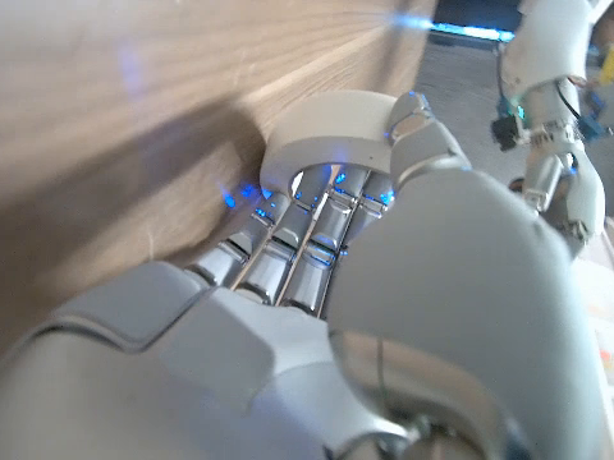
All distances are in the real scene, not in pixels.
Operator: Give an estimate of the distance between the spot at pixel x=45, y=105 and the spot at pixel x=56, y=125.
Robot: 0.4 cm
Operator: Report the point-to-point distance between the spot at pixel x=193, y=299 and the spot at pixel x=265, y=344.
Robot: 2.1 cm
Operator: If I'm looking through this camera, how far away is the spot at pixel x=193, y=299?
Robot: 6.8 cm
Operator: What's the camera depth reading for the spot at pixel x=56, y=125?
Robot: 6.9 cm
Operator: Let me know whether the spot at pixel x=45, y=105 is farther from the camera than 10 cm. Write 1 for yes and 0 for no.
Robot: 0
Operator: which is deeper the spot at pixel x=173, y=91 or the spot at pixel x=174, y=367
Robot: The spot at pixel x=173, y=91
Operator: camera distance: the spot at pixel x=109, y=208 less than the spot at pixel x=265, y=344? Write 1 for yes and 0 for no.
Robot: 0
